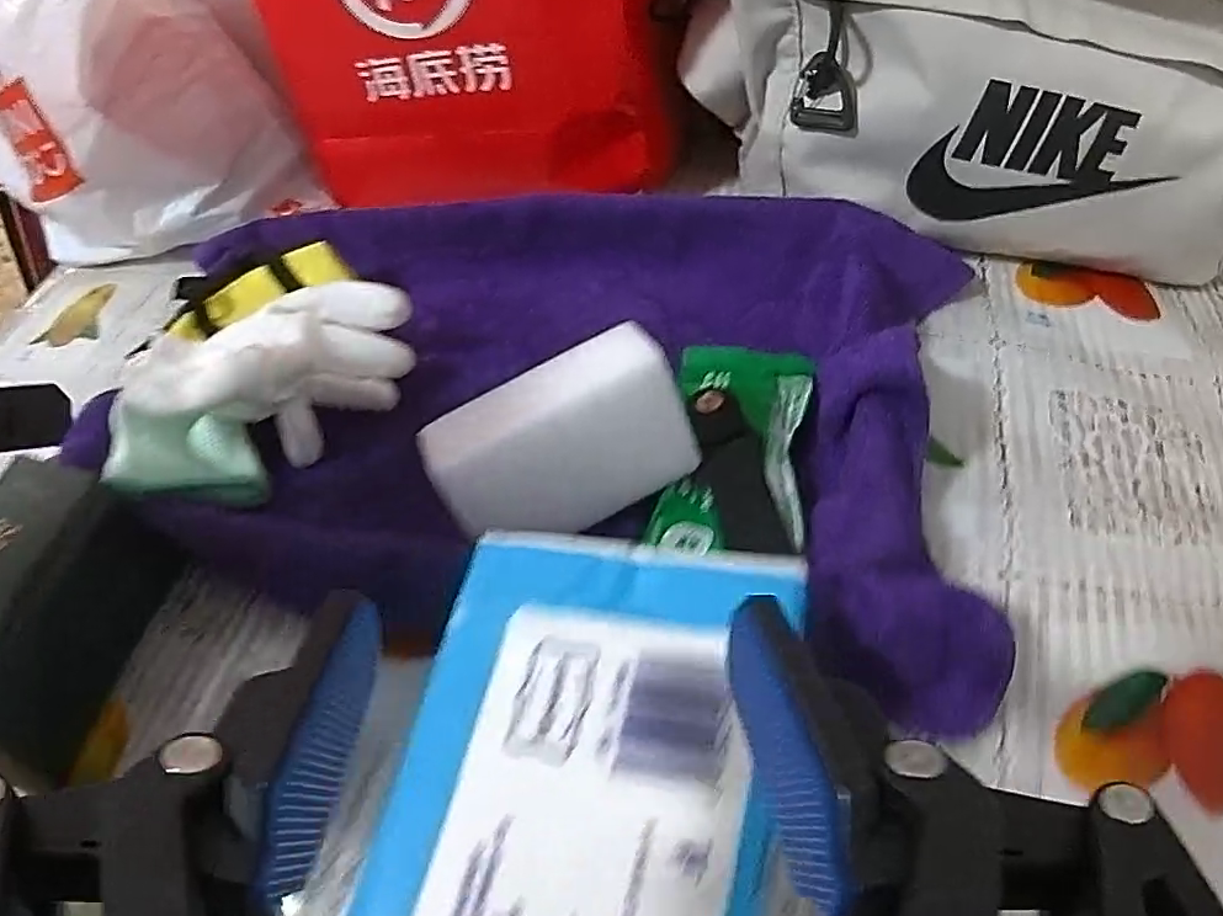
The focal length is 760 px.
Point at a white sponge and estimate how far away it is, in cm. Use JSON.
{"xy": [581, 436], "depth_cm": 23.5}
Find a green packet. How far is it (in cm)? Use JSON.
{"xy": [772, 385], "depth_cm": 28.9}
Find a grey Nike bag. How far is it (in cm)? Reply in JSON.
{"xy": [999, 74], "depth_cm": 27.3}
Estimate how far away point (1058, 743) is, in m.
0.18
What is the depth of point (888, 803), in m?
0.07
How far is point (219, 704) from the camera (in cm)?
24.6
